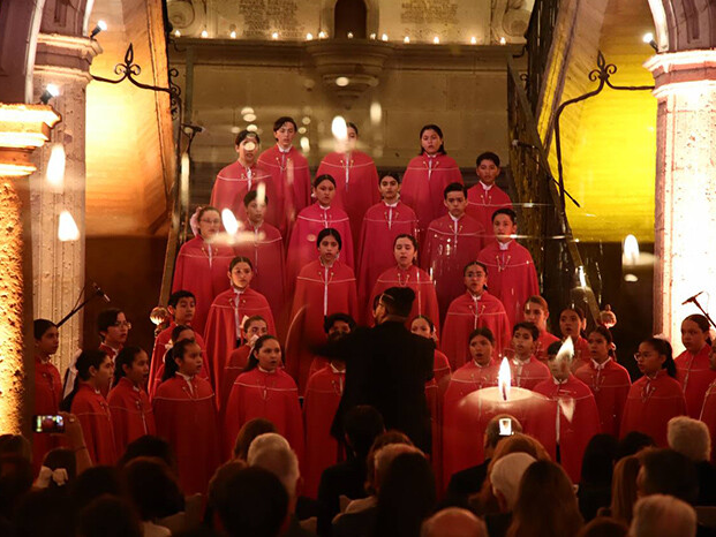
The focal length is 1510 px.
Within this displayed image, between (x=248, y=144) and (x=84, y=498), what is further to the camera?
(x=248, y=144)

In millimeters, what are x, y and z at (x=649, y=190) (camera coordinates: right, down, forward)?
(3205, -855, 16564)

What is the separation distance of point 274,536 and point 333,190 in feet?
26.6

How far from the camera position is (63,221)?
443 inches

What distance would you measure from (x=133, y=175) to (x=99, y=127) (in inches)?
38.0

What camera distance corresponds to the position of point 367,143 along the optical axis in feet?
62.0

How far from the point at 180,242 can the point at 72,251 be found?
10.00 feet

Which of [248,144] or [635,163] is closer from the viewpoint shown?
[248,144]

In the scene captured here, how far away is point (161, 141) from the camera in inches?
631

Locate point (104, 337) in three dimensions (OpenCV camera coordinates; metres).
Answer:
(-1.85, 0.50, 11.03)

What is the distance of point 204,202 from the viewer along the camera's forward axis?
16204 mm

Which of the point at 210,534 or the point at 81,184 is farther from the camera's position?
the point at 81,184

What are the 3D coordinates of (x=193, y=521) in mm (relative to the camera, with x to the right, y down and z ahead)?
(-738, 1133, 6769)

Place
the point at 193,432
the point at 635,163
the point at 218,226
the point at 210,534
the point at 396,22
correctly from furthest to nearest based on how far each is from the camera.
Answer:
the point at 396,22, the point at 635,163, the point at 218,226, the point at 193,432, the point at 210,534

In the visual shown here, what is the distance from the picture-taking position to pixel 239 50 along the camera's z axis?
18671mm

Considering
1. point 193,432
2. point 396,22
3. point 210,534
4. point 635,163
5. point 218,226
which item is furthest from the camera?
point 396,22

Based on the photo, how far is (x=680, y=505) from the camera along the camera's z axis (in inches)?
196

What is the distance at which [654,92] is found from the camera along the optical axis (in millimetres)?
11440

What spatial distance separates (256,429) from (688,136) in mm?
5154

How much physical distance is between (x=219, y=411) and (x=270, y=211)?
289 cm

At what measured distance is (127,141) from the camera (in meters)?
15.4

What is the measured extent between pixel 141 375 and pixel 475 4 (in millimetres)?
10547

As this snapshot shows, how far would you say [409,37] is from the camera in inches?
754
